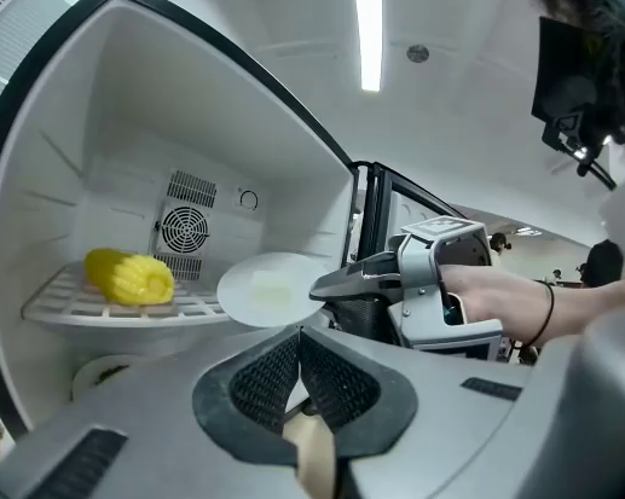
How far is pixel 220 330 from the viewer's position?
13.57 inches

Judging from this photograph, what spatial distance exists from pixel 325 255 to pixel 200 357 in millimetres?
260

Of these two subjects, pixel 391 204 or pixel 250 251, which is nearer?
pixel 391 204

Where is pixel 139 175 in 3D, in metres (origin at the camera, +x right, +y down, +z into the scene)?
(-0.264, -0.110, 0.196)

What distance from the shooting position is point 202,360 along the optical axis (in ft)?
0.21

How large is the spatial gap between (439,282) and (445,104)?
2.95 meters

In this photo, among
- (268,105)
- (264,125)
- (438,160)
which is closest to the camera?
(268,105)

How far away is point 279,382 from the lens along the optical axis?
86mm

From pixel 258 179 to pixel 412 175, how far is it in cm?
270.5

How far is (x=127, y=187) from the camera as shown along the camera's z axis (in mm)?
185

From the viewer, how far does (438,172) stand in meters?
2.19

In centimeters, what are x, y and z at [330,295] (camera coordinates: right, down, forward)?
(2.0, 5.0, 19.5)

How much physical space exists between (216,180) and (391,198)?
323 mm

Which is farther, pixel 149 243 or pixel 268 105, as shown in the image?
pixel 149 243

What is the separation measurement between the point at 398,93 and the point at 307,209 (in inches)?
108.06

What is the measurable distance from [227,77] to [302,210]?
0.841 feet

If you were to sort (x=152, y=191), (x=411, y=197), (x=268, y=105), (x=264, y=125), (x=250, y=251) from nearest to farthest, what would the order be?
(x=268, y=105) → (x=264, y=125) → (x=152, y=191) → (x=411, y=197) → (x=250, y=251)

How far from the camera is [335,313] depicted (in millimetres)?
207

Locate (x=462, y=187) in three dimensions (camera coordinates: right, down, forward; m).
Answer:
(2.069, -0.796, 2.059)

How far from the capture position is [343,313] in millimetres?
199

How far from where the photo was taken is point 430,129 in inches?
81.32

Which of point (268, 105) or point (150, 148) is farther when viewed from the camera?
point (150, 148)

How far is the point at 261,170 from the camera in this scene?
0.32m
